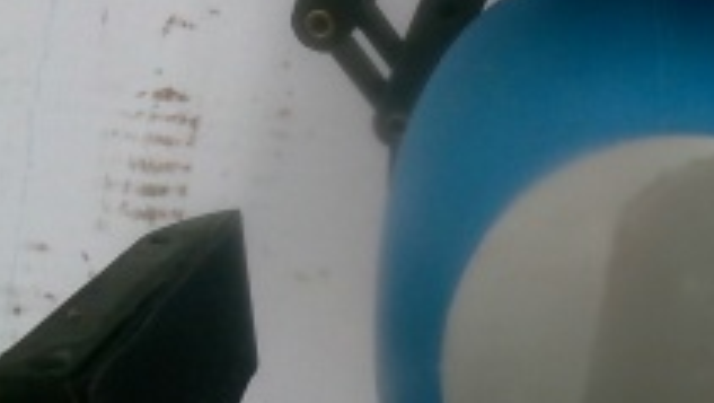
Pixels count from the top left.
**Question:** From this vantage point, how far off is point [485, 120]? Report lengths in inches. Number only.
**Answer:** 3.1

**Question:** From this vantage point, how far off is point [566, 272]? Report lengths in inches. Number only.
**Answer:** 2.4

**Question:** From this vantage point, how far off is point [600, 360]? Report lengths in inches. Number only.
**Answer:** 2.4

**Question:** From this vantage point, how far off is point [113, 299]? Report lengths in inches. Number only.
**Answer:** 3.2

**Question:** From this vantage point, how far off is point [448, 123]? Report lengths in inches. Number only.
**Answer:** 3.3

**Question:** From this vantage point, how far off is point [641, 150]? Report lengths in inches. Number only.
**Answer:** 2.5

**Question:** Depth of point [113, 184] from the viewer? Report lengths in inches. Number only.
**Answer:** 14.3

